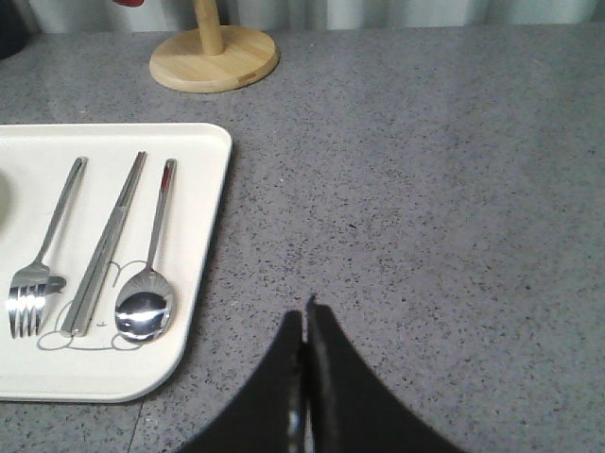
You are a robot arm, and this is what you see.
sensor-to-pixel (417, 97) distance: 0.48 m
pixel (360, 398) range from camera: 0.07 m
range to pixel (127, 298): 0.30 m
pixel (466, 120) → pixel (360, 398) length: 0.42 m
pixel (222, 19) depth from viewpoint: 0.61 m
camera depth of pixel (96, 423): 0.26 m
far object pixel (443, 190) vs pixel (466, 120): Pixel (466, 120)
